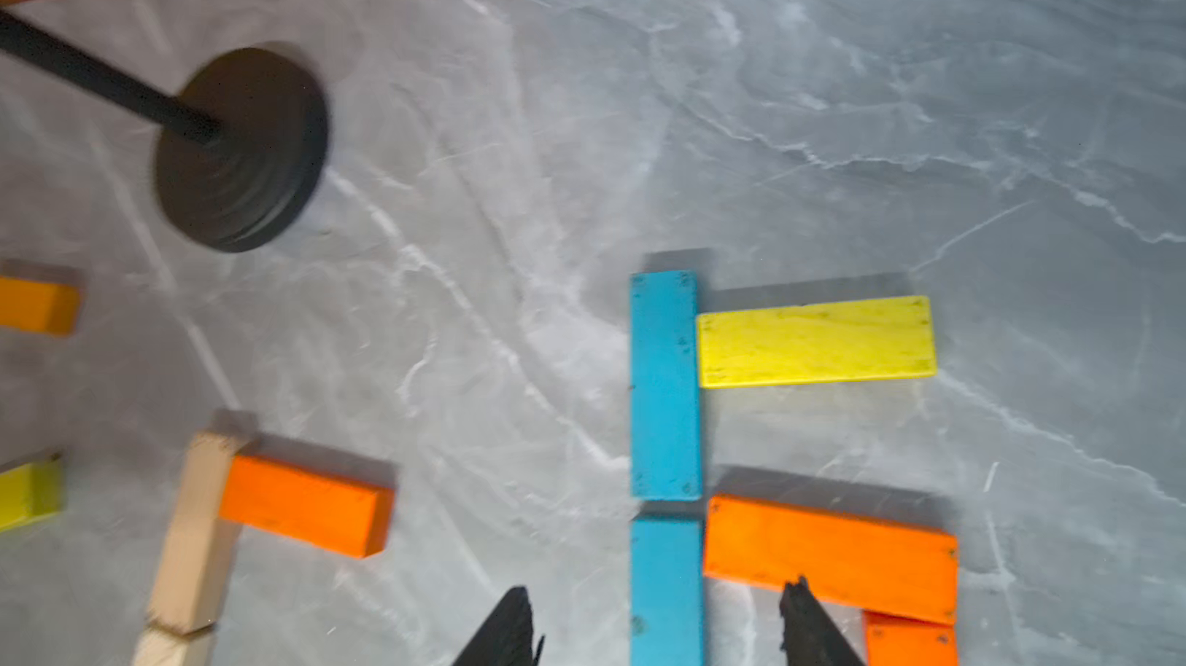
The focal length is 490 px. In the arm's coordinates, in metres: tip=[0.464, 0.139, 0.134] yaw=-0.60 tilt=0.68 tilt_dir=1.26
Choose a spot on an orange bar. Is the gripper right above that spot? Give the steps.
Orange bar: pixel (915, 665)
Where the gripper would land: (720, 522)
Offset right in the picture ≈ 0.069 m
Offset up in the picture ≈ -0.042 m
Picture right, in the arm's axes = (cos(yaw), sin(yaw)) = (cos(-0.60), sin(-0.60)) = (0.825, -0.565)
Picture up, in the arm's axes = (-sin(yaw), cos(yaw)) = (0.565, 0.825)
Move = offset right × picture right + offset up × picture up = 0.069 × (0.825, -0.565) + (-0.042) × (0.565, 0.825) = (0.033, -0.074) m
Target = tip + move = (0.464, 0.139) + (0.033, -0.074) = (0.497, 0.065) m
Distance to move = √(0.033² + (-0.074)²) = 0.081 m
Lined up (within 0.02 m)? 0.081 ≥ 0.02, so no
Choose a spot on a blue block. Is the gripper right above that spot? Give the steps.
Blue block: pixel (667, 541)
Where the gripper would land: (720, 522)
Offset right in the picture ≈ -0.022 m
Offset up in the picture ≈ -0.007 m
Picture right, in the arm's axes = (cos(yaw), sin(yaw)) = (cos(-0.60), sin(-0.60)) = (0.825, -0.565)
Picture up, in the arm's axes = (-sin(yaw), cos(yaw)) = (0.565, 0.825)
Move = offset right × picture right + offset up × picture up = -0.022 × (0.825, -0.565) + (-0.007) × (0.565, 0.825) = (-0.022, 0.007) m
Target = tip + move = (0.464, 0.139) + (-0.022, 0.007) = (0.442, 0.146) m
Distance to move = √((-0.022)² + 0.007²) = 0.023 m
Lined up (within 0.02 m)? 0.023 ≥ 0.02, so no
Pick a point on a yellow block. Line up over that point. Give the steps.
Yellow block: pixel (861, 340)
Where the gripper would land: (720, 522)
Offset right in the picture ≈ 0.056 m
Offset up in the picture ≈ 0.066 m
Picture right, in the arm's axes = (cos(yaw), sin(yaw)) = (cos(-0.60), sin(-0.60)) = (0.825, -0.565)
Picture up, in the arm's axes = (-sin(yaw), cos(yaw)) = (0.565, 0.825)
Move = offset right × picture right + offset up × picture up = 0.056 × (0.825, -0.565) + 0.066 × (0.565, 0.825) = (0.083, 0.023) m
Target = tip + move = (0.464, 0.139) + (0.083, 0.023) = (0.547, 0.162) m
Distance to move = √(0.083² + 0.023²) = 0.086 m
Lined up to begin with (within 0.02 m)? 0.086 ≥ 0.02, so no
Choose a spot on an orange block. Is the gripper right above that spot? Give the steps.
Orange block: pixel (880, 565)
Where the gripper would land: (720, 522)
Offset right in the picture ≈ 0.059 m
Offset up in the picture ≈ -0.012 m
Picture right, in the arm's axes = (cos(yaw), sin(yaw)) = (cos(-0.60), sin(-0.60)) = (0.825, -0.565)
Picture up, in the arm's axes = (-sin(yaw), cos(yaw)) = (0.565, 0.825)
Move = offset right × picture right + offset up × picture up = 0.059 × (0.825, -0.565) + (-0.012) × (0.565, 0.825) = (0.042, -0.043) m
Target = tip + move = (0.464, 0.139) + (0.042, -0.043) = (0.506, 0.096) m
Distance to move = √(0.042² + (-0.043)²) = 0.060 m
Lined up (within 0.02 m)? 0.060 ≥ 0.02, so no
